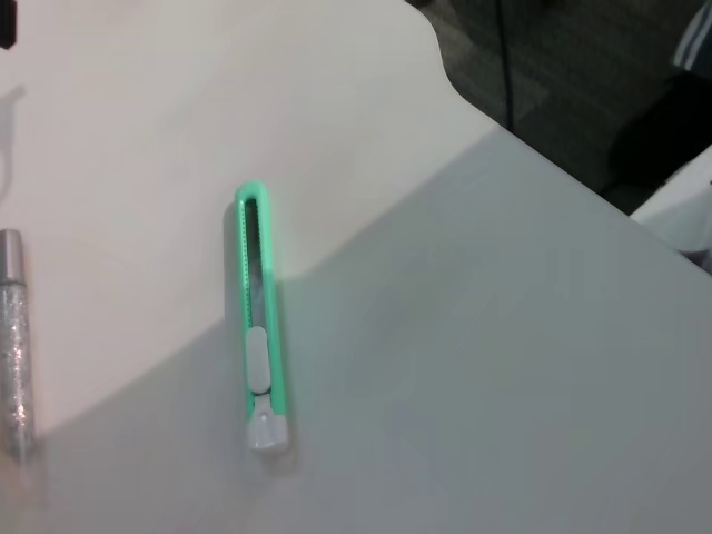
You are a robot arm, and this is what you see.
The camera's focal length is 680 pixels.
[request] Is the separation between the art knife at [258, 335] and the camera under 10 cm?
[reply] no
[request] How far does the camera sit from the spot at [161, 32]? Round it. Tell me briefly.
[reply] Its depth is about 38 cm.
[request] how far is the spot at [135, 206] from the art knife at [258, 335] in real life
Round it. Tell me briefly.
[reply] They're about 11 cm apart.
